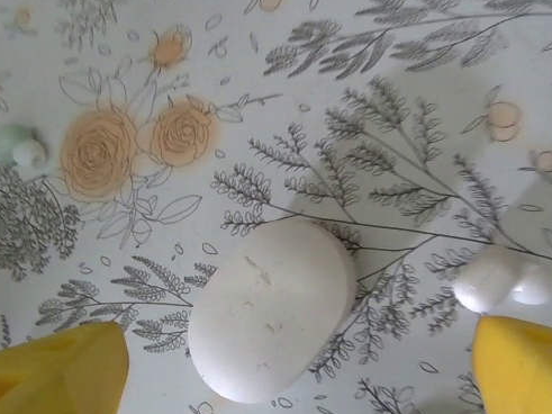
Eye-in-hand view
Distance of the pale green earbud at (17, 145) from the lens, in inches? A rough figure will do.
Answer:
around 7 in
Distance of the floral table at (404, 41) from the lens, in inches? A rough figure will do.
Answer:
around 6 in
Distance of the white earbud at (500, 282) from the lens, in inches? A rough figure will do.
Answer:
around 5 in
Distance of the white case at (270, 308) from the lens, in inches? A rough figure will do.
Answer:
around 5 in
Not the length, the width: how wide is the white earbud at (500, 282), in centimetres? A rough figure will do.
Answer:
around 2 cm
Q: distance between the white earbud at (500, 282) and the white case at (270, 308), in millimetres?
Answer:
around 72 mm
